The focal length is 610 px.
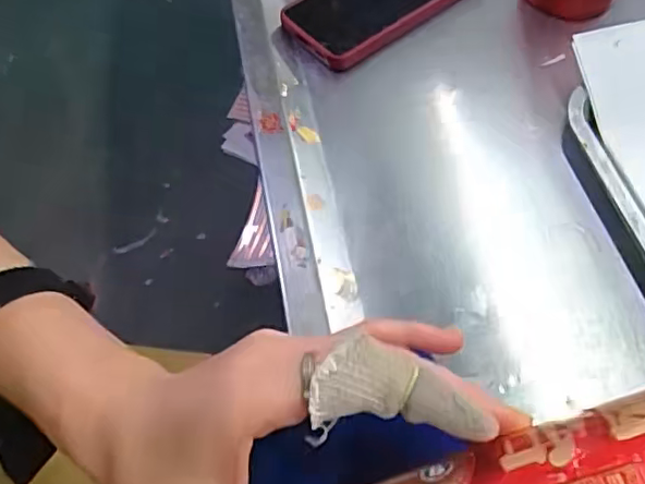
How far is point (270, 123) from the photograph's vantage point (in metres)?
0.43

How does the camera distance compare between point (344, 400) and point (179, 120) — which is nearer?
point (344, 400)

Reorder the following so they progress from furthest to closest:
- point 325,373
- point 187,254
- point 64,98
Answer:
point 64,98, point 187,254, point 325,373

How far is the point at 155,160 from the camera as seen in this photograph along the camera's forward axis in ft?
4.55

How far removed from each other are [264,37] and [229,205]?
0.84 m

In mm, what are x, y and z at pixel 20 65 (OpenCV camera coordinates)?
(-872, -513, 1778)

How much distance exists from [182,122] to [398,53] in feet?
3.25

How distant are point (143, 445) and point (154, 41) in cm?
164.3

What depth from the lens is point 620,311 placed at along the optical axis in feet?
1.12

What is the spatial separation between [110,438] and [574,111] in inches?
12.88

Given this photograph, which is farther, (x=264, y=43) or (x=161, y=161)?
(x=161, y=161)

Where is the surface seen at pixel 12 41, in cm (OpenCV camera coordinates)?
(-89.5, -58.2, 177.1)

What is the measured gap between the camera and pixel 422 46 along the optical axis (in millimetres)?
465

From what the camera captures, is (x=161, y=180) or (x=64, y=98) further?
(x=64, y=98)

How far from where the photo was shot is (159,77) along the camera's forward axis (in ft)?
5.64

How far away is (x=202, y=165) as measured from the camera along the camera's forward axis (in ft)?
4.36

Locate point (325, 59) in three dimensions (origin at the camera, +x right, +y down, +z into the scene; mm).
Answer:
(2, -140, 455)

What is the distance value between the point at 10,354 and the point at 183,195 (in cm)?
105.9

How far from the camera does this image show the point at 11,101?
1.82 meters

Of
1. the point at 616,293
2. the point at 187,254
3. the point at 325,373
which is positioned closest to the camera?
the point at 325,373

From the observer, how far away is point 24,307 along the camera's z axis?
0.996 feet

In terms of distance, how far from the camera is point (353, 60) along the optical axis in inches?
17.90

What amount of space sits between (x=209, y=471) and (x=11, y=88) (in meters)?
1.87
